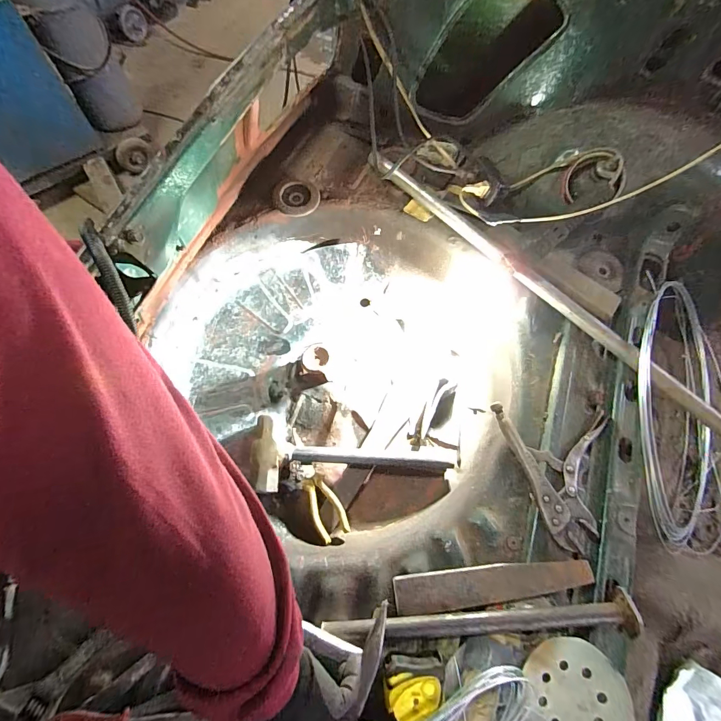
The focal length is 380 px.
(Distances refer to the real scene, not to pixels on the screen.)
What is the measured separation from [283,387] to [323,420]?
0.331 ft

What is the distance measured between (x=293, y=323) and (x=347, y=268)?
0.178 meters

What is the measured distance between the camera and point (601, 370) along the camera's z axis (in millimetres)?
631

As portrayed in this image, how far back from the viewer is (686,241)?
0.712 m

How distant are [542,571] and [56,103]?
2.224 meters

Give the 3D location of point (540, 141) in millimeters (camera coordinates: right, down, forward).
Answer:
(315, -383, 672)

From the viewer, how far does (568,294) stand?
0.652m

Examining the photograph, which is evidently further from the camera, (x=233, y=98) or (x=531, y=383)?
(x=531, y=383)

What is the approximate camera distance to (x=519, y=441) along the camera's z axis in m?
0.557

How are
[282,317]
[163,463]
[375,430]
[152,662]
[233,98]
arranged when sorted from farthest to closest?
[282,317], [375,430], [233,98], [152,662], [163,463]

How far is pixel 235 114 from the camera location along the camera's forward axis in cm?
50.1

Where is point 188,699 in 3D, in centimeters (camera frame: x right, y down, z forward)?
(-12.4, 24.5, 27.7)

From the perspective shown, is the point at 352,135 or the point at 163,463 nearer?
the point at 163,463

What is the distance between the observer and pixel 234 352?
2.488ft

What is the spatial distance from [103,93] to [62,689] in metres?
2.156

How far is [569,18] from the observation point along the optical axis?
1.870 feet

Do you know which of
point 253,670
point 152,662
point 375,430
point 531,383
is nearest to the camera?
point 253,670

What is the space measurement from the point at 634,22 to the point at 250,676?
2.952 ft

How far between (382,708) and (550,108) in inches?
36.58

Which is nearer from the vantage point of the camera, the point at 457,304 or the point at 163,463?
the point at 163,463

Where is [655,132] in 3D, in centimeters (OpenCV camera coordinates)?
(46.2, -35.7, 60.0)

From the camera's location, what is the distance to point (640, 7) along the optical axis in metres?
0.535

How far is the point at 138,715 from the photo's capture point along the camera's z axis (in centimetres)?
42.1
